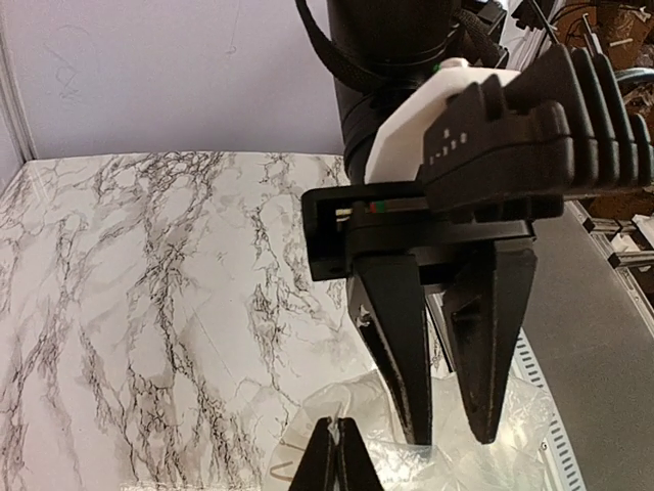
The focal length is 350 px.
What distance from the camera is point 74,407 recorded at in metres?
0.26

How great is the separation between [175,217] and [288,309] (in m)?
0.22

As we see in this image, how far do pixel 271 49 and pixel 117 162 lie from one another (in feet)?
1.10

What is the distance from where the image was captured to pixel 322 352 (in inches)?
14.51

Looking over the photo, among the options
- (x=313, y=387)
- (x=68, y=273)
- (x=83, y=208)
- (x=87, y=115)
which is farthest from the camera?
(x=87, y=115)

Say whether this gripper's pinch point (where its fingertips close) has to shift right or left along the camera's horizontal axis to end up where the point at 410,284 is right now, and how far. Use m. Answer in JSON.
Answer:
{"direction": "right", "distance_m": 0.025}

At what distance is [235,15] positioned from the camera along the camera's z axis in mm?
449

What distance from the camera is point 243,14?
0.45m

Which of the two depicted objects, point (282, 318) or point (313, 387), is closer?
point (313, 387)

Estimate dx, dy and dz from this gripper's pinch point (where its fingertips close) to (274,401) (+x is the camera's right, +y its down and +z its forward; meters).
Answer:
(-0.060, 0.096, 0.227)

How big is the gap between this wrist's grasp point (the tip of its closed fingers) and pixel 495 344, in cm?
6.5

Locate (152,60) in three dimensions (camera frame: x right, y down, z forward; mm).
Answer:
(-307, -325, 470)

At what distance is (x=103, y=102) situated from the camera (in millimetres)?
497

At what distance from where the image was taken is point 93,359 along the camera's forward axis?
0.989ft

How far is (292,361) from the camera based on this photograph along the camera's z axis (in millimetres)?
355

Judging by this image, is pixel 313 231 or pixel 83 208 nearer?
pixel 313 231

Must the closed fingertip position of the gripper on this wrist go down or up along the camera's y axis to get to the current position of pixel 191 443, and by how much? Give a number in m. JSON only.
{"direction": "down", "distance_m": 0.127}

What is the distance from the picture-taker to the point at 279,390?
1.082 ft

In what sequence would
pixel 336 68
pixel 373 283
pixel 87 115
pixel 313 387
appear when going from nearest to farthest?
1. pixel 373 283
2. pixel 336 68
3. pixel 313 387
4. pixel 87 115

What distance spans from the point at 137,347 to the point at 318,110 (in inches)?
19.61

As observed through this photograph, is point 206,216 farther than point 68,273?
Yes

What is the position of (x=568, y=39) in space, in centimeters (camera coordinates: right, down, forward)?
(47.4, -42.9, 49.1)

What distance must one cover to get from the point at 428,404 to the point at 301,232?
39.0 centimetres

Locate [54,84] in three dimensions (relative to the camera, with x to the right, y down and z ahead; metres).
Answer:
(-0.512, -0.308, 0.438)

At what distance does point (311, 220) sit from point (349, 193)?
1.7cm

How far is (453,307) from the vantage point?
0.15 m

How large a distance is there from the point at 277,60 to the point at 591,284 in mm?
705
